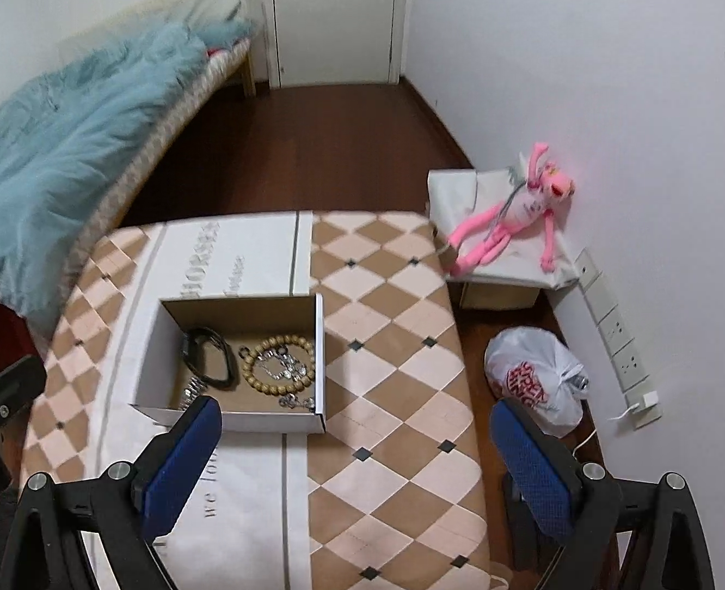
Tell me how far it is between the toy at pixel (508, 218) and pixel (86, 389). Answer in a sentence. The Euclidean distance from the toy at pixel (508, 218) to pixel (86, 389) measures 37.7 inches.
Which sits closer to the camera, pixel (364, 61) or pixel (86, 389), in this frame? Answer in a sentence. Between pixel (364, 61) and pixel (86, 389), the one closer to the camera is pixel (86, 389).
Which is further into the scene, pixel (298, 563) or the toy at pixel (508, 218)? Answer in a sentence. For pixel (298, 563) versus the toy at pixel (508, 218), the deeper object is the toy at pixel (508, 218).
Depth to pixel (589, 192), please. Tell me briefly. Pixel (589, 192) has a depth from the camera of 25.5 inches.
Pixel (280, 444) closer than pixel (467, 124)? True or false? true
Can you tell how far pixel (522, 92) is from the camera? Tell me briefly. Along the camera's viewing axis, pixel (522, 92) is 32.5 inches out.
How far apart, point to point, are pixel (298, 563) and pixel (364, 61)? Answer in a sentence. A string stretched from pixel (298, 563) to pixel (364, 61) would measure 101.4 inches.
